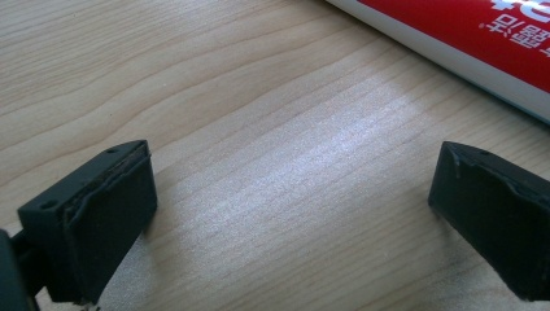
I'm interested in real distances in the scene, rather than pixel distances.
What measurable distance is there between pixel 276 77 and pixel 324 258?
0.07m

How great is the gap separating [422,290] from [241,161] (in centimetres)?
7.3

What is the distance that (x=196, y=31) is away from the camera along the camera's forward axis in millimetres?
126

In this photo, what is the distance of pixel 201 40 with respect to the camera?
12.5cm

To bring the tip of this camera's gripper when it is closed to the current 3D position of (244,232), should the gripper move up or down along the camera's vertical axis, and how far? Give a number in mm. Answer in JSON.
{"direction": "down", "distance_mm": 24}

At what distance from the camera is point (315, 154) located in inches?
4.15

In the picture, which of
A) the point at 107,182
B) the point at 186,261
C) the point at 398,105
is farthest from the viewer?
the point at 398,105

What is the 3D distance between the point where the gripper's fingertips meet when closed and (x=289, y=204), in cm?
2.1

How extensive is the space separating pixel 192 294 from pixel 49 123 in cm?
8.5

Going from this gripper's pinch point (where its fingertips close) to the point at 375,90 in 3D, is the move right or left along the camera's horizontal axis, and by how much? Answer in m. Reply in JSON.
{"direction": "right", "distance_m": 0.032}

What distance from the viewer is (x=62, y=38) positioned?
123 millimetres

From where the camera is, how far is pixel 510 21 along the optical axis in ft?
0.31

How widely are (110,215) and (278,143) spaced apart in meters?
0.06

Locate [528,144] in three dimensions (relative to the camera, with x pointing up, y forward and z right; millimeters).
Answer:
(4, 110, 100)

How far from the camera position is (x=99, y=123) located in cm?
10.8

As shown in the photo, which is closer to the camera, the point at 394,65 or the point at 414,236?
the point at 414,236

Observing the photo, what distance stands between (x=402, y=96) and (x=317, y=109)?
3.7 centimetres

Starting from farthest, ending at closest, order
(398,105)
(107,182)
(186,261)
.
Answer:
(398,105)
(186,261)
(107,182)

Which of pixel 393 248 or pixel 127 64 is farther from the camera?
pixel 127 64

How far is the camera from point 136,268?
8.9 centimetres

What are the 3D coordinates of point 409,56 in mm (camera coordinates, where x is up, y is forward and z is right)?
(44, 124, 60)

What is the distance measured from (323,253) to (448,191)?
0.04 metres

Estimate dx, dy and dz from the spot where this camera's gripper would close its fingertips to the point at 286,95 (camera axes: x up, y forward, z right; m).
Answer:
(0.027, 0.003, -0.005)

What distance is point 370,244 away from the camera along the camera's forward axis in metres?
0.09

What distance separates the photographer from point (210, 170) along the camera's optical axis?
0.335 ft

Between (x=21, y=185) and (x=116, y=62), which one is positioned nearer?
(x=21, y=185)

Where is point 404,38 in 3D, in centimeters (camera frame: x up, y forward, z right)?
(4.9, 11.6, 5.4)
